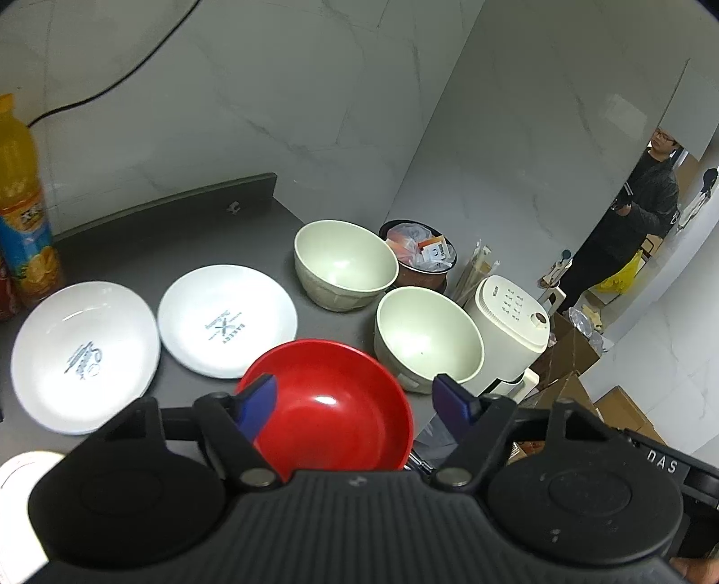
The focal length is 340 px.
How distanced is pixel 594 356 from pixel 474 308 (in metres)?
0.79

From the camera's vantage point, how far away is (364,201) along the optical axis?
0.96m

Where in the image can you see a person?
(638,220)

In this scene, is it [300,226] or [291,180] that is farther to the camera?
[291,180]

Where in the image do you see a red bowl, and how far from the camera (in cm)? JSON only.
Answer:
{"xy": [333, 413], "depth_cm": 34.8}

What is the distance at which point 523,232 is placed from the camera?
85.3cm

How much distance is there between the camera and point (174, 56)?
0.30 meters

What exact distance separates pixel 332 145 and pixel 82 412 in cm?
67.2

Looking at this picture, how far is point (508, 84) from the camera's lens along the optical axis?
2.299ft

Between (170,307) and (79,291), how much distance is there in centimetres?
13.2

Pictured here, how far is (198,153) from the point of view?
17.89 inches

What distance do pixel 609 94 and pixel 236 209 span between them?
914 millimetres

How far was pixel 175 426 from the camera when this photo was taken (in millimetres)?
82

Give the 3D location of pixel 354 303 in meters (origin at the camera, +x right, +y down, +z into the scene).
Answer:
(-0.001, 0.005, 0.447)

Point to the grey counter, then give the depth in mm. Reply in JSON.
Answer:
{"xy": [180, 234], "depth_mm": 482}

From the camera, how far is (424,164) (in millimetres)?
968

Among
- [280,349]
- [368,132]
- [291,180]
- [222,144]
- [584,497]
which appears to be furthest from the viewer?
[368,132]

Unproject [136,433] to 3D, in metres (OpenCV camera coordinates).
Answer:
(-0.063, 0.039, 0.076)

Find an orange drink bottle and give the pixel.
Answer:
(23, 211)

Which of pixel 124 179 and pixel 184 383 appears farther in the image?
pixel 124 179

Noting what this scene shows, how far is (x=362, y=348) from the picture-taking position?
1.476ft
